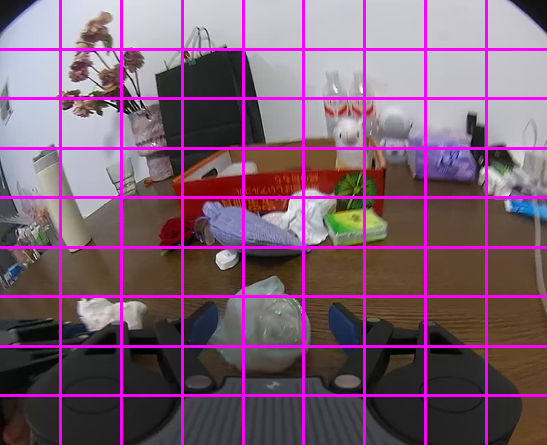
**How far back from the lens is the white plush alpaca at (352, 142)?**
about 344 millimetres

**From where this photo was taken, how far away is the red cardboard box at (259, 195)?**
about 350 millimetres

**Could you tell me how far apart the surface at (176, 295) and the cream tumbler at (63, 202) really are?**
about 349 millimetres

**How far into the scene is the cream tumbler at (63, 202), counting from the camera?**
about 362 millimetres

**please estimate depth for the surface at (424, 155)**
about 388 millimetres

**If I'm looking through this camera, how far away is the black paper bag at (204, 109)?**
about 539 millimetres

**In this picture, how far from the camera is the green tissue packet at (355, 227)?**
about 275 millimetres

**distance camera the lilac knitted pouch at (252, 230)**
about 251 millimetres

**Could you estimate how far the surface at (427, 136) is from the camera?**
about 408 millimetres

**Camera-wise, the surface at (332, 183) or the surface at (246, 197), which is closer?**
the surface at (332, 183)

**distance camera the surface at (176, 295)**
about 259 millimetres

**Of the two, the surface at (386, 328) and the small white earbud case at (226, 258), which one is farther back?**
the small white earbud case at (226, 258)

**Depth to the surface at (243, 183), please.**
about 344 millimetres

